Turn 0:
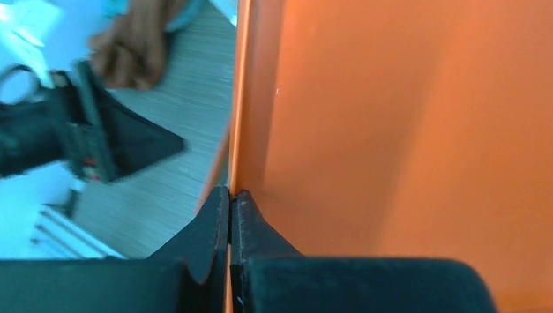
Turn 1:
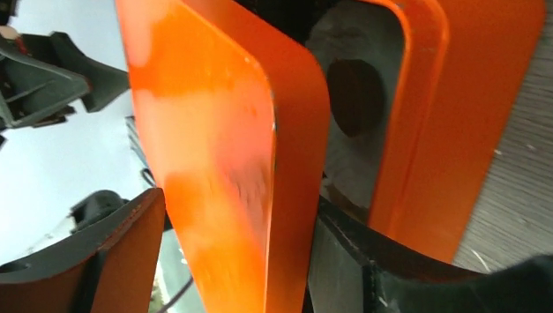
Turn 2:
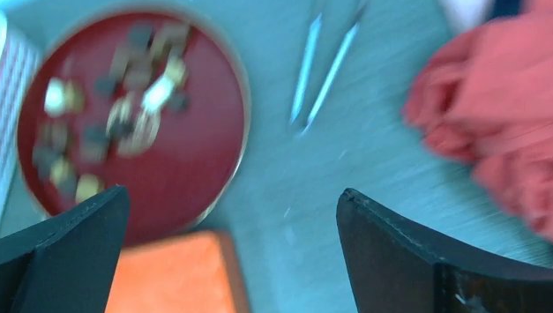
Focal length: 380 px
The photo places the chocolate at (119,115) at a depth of 45.9 cm.
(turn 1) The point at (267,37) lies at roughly 10.3 cm from the camera.
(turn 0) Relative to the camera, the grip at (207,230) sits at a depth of 9.8 cm.
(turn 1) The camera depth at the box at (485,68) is 11.9 cm.
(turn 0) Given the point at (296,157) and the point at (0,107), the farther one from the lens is the point at (0,107).
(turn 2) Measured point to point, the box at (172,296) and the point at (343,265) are 17.9 cm apart.
